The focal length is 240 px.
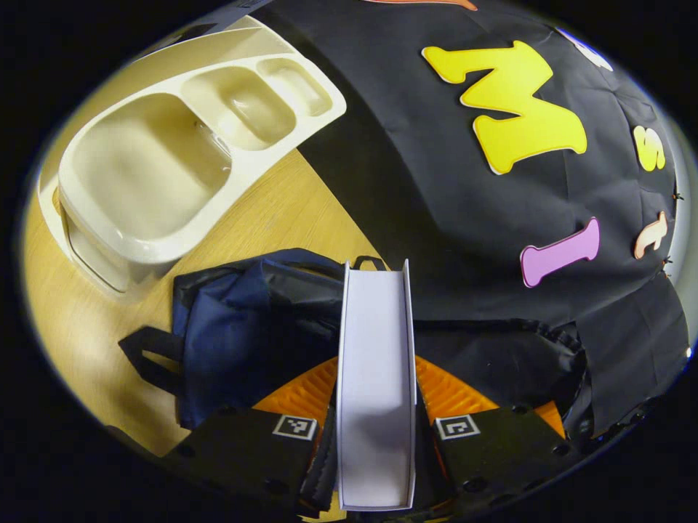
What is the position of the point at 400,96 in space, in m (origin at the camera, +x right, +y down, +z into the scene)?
(0.079, -0.339, 0.304)

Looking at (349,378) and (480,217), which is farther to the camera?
(480,217)

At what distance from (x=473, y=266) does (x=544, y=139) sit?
1.337ft

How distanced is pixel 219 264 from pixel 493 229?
0.513 metres

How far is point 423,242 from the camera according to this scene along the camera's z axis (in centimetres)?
52.1

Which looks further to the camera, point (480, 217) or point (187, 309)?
point (480, 217)

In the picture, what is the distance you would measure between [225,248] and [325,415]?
0.766ft

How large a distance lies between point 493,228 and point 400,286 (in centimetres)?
42.6

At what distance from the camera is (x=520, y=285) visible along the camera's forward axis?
1.655ft

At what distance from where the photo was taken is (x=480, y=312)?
610 mm

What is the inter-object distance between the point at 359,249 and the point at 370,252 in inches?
2.05

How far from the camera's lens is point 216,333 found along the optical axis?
168mm

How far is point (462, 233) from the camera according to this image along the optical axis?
466mm

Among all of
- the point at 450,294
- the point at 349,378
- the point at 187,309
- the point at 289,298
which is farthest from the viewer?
the point at 450,294

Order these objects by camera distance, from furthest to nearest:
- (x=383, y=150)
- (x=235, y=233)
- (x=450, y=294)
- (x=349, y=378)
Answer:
(x=450, y=294), (x=383, y=150), (x=235, y=233), (x=349, y=378)

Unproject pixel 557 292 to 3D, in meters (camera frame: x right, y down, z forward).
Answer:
(0.608, 0.103, 0.465)

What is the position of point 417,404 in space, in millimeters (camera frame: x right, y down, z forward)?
(30, 77, 86)

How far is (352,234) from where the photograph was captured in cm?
51.8

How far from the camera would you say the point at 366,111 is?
33.1 cm

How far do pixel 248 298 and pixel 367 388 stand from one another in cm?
14.7

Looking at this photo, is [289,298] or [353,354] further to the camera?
[289,298]

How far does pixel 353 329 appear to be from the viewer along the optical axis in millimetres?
119

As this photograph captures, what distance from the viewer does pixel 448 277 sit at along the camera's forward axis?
584mm
